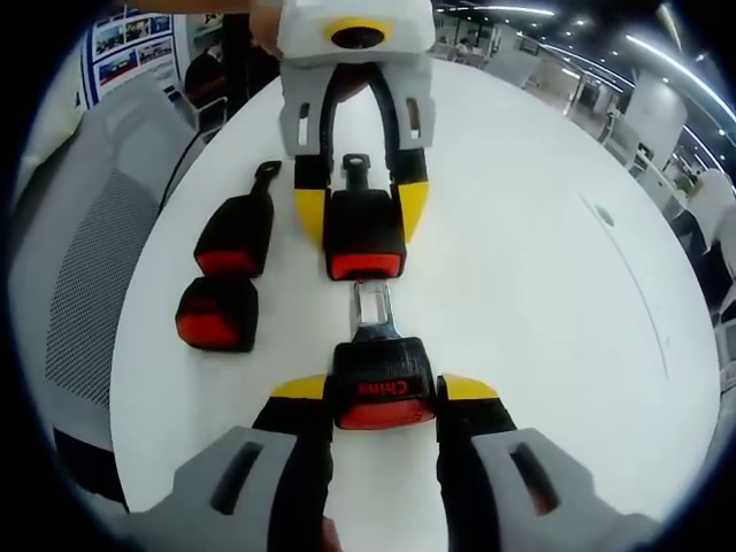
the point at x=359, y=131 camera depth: 30 cm
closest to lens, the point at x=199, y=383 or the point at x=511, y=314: The point at x=199, y=383
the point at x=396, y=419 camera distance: 11 cm
